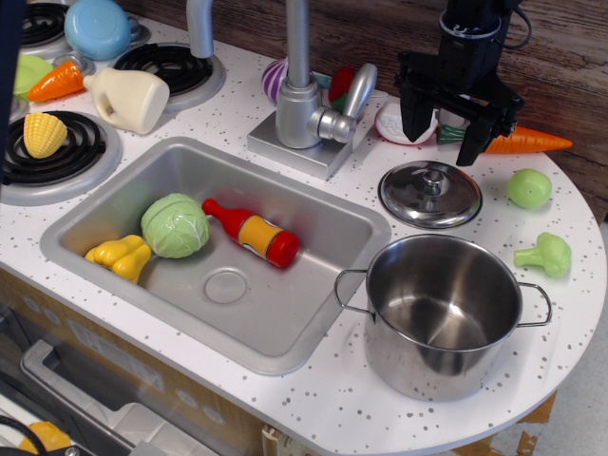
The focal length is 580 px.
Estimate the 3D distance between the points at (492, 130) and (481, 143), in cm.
1.2
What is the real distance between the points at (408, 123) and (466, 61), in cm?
7.9
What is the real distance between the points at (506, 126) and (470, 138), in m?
0.03
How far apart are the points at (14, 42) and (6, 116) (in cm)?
1.9
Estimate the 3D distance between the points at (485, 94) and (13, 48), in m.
0.34
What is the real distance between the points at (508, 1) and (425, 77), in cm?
9.3
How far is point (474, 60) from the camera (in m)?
0.40
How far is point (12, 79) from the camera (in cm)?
14.6
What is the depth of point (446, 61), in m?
0.41
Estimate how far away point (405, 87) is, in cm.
44.6
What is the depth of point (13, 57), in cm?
14.3
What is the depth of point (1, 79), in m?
0.14
